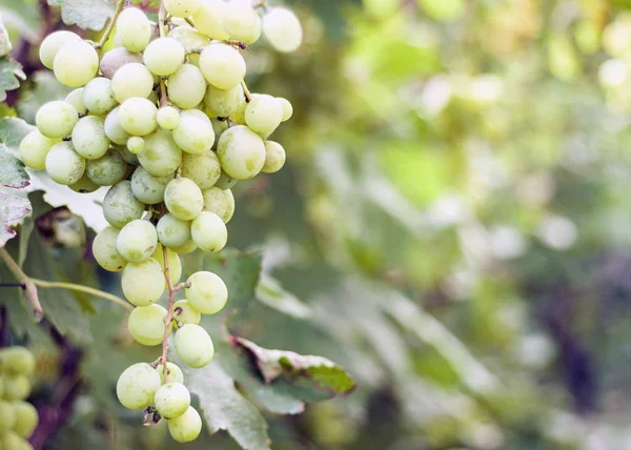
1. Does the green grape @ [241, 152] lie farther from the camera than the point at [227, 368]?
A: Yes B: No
B
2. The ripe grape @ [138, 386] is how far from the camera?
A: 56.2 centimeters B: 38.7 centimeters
B
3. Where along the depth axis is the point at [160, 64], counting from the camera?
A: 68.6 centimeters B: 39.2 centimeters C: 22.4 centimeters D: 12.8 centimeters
B
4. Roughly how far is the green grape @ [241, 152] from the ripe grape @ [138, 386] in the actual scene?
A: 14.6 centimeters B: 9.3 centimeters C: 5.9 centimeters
B
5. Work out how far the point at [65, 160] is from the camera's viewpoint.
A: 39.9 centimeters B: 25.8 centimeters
A
